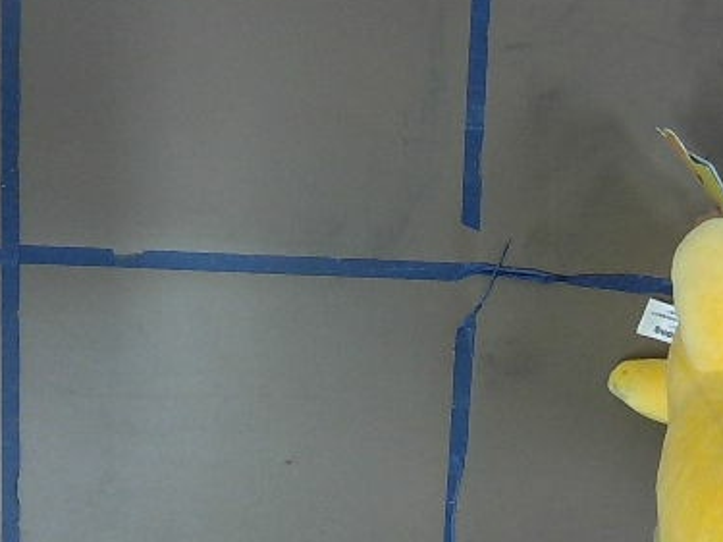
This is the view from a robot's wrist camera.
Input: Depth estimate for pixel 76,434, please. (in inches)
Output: 19.3
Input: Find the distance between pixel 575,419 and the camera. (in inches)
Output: 18.7
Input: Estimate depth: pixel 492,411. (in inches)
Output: 18.7
